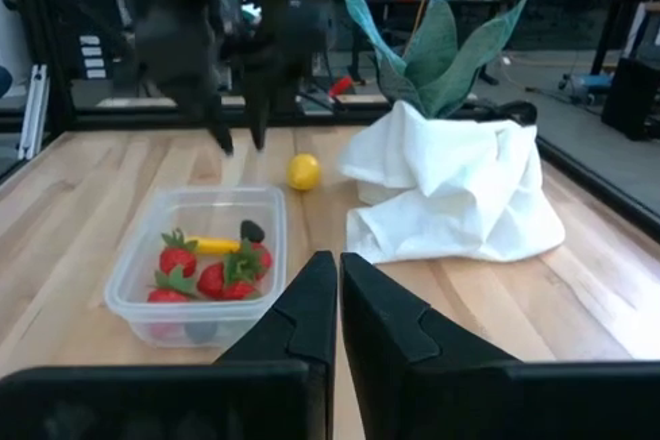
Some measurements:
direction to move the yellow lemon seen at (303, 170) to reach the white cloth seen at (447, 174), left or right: right
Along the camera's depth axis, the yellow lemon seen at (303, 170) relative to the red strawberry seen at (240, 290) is farther.
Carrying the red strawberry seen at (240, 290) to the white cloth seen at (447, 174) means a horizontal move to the right in the frame.
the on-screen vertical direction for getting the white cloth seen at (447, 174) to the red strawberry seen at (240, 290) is down
